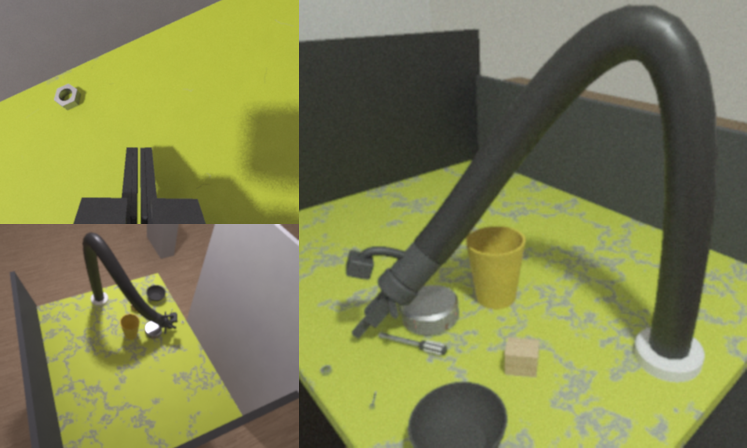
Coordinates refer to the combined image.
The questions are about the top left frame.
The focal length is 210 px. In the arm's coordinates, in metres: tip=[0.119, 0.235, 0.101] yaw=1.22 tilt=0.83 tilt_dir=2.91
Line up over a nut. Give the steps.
Nut: at (65, 92)
Where the gripper would land if lowered vertically: (142, 163)
Gap right in the image ≈ -0.048 m
Gap up in the image ≈ 0.043 m
Image right, in the arm's axes = (cos(yaw), sin(yaw)) = (cos(1.22), sin(1.22)) = (0.344, 0.939)
Image up, in the arm's axes = (-sin(yaw), cos(yaw)) = (-0.939, 0.344)
Move = gap right · image right + gap up · image up = -0.048 · (0.344, 0.939) + 0.043 · (-0.939, 0.344) = (-0.057, -0.030) m
Target = tip + move = (0.119, 0.235) + (-0.057, -0.030) = (0.062, 0.205) m
Length of the move = √((-0.057)² + (-0.030)²) = 0.064 m
Lined up already (within 0.02 m)? 0.064 ≥ 0.02, so no
